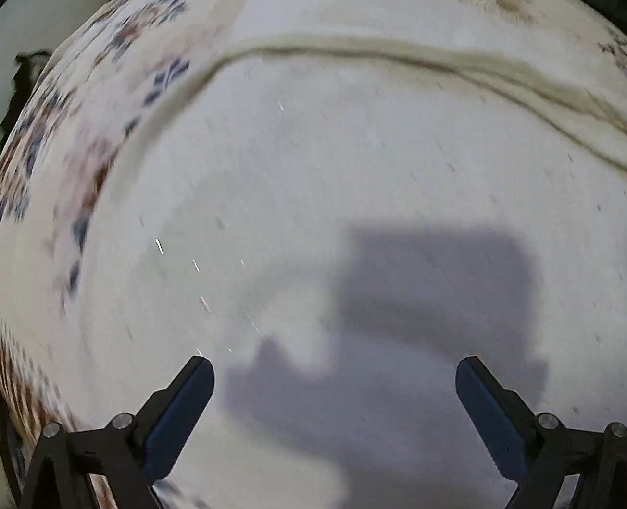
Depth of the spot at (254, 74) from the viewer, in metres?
The camera is 0.197 m from the spot at (254, 74).
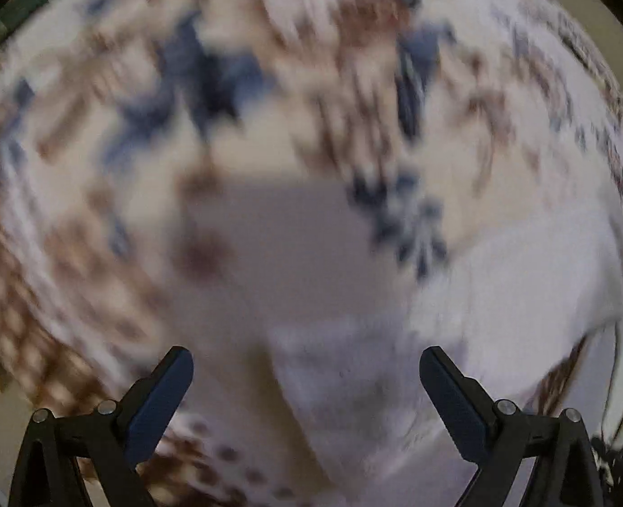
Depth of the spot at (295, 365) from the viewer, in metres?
The camera is 0.108 m from the spot at (295, 365).
